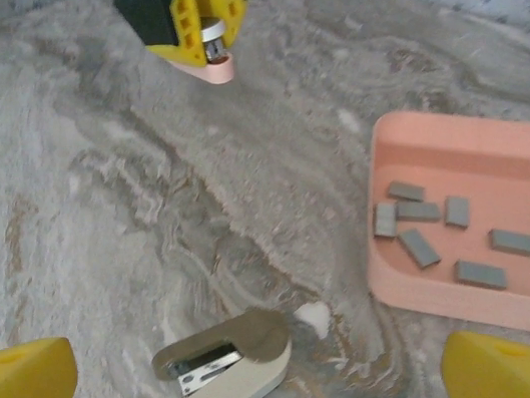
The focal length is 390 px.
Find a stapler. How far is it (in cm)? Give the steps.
Pixel: (229, 365)
Edge pixels: (183, 395), (290, 346)
Apparent size = √((290 - 183)² + (395 - 346)²) = 118 px
Actual size ≈ 5.3 cm
Distance from the camera = focal length · actual size / apparent size = 390 · 5.3 / 118 = 17.5 cm
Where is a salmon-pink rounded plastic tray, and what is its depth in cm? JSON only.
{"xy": [512, 167], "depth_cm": 27.1}
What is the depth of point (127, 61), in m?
0.41
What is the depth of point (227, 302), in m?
0.23
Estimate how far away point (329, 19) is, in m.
0.45
